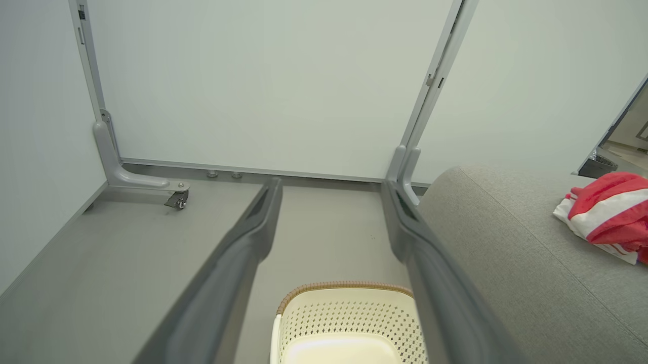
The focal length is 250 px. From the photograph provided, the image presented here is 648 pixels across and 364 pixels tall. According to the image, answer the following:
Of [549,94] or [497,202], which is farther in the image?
[549,94]

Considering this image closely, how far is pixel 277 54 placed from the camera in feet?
2.279

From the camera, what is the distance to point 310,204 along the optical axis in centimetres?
89.4

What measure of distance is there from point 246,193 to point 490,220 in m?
0.717

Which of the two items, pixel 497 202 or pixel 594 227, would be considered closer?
pixel 594 227

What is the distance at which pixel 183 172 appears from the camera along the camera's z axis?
87.0cm

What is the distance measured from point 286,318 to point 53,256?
581 mm

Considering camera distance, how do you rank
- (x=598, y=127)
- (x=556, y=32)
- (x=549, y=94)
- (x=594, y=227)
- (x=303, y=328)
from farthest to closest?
(x=598, y=127), (x=549, y=94), (x=556, y=32), (x=303, y=328), (x=594, y=227)

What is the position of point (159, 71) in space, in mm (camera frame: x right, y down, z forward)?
(-447, -283, 660)

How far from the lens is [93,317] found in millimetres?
467

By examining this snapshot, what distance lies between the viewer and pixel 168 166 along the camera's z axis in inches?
32.24

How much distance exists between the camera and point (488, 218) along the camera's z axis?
498 millimetres

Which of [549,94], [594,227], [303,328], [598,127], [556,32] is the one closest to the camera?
[594,227]

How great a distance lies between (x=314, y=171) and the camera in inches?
36.44

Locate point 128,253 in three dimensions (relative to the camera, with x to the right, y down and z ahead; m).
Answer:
(-0.481, 0.194, 0.597)

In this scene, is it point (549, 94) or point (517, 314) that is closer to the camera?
point (517, 314)

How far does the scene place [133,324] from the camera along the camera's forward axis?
47.5 cm

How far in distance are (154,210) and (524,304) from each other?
0.902m

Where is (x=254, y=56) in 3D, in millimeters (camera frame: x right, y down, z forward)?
(-191, -332, 686)

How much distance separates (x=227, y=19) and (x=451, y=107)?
2.511ft

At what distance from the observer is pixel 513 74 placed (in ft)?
2.780

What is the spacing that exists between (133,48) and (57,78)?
20.9 centimetres

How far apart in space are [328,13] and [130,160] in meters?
0.750
